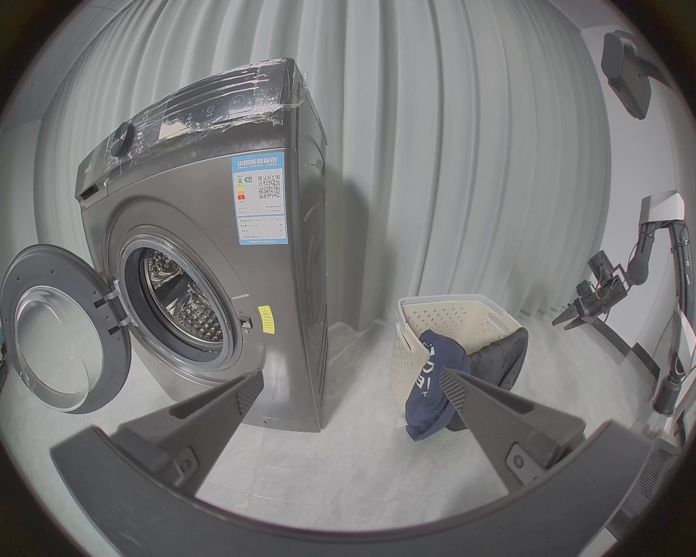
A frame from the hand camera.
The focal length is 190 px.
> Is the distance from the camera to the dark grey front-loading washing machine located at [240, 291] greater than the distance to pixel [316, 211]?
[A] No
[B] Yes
A
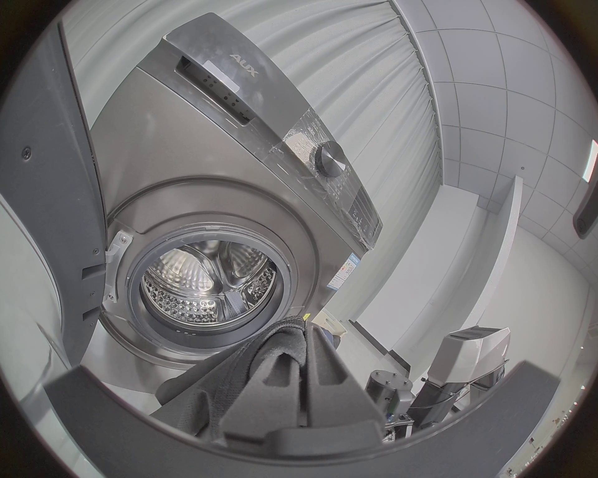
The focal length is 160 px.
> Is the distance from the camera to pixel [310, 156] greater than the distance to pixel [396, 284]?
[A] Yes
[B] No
B
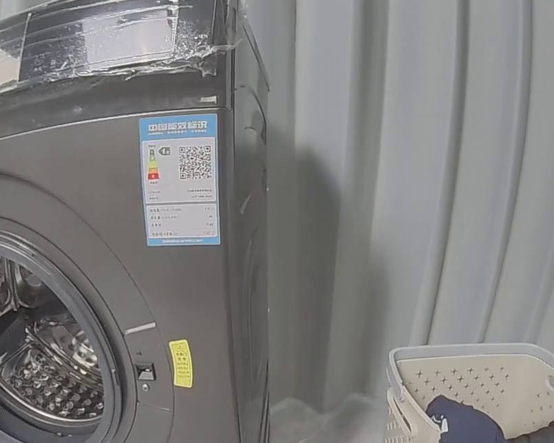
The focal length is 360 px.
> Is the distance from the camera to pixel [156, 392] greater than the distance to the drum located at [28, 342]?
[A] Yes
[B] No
B
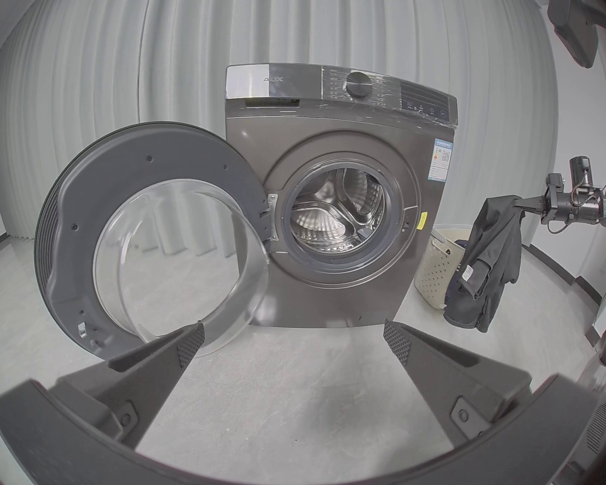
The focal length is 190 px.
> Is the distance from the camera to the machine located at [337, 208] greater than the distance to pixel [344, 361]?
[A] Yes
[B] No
A
